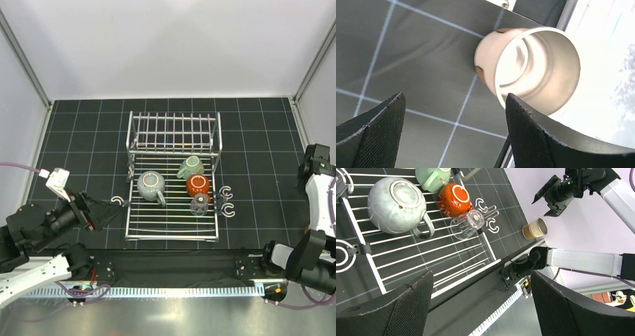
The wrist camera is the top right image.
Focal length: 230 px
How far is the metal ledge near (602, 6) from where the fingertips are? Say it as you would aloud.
twenty-four centimetres
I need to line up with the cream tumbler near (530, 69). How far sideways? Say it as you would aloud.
right eight centimetres
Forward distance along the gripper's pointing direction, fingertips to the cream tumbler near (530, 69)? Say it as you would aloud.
nine centimetres
